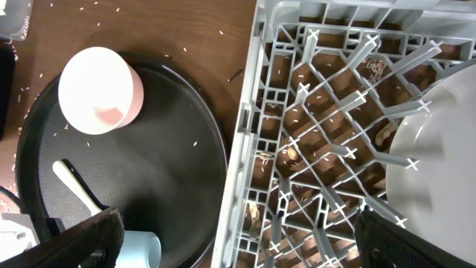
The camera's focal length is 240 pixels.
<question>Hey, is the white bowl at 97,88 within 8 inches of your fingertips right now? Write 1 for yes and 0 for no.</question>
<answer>0</answer>
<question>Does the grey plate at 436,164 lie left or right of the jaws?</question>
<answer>Right.</answer>
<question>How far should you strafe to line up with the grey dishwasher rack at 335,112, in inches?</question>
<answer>4.7 inches to the right.</answer>
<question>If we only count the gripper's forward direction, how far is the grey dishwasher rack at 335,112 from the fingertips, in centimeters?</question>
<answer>~20.5 centimeters.</answer>
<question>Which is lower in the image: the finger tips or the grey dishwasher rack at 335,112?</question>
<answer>The finger tips.</answer>
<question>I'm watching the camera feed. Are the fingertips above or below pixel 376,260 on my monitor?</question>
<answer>Above.</answer>
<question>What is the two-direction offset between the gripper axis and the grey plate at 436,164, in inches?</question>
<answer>7.8 inches to the right, then 2.2 inches down.</answer>
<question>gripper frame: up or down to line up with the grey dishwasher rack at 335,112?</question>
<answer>Down.</answer>
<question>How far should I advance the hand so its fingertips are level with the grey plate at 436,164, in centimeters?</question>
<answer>~13.4 centimeters.</answer>
